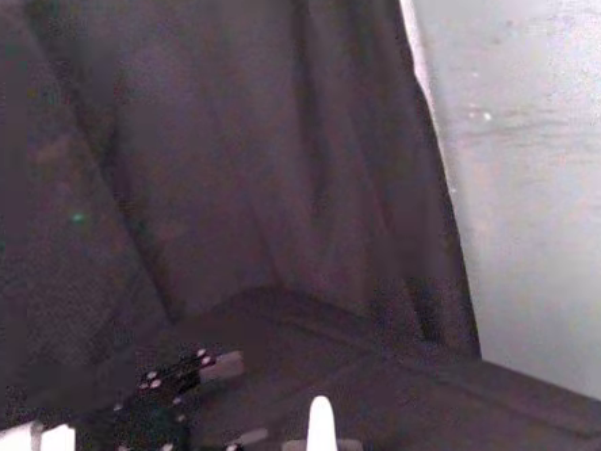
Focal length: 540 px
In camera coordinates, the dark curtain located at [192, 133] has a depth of 80.2 centimetres.
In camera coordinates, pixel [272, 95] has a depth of 81.9 centimetres.
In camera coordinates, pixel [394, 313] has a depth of 92.8 centimetres.
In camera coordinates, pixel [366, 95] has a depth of 82.9 centimetres.
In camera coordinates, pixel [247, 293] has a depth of 87.7 centimetres.
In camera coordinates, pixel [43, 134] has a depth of 71.2 centimetres.
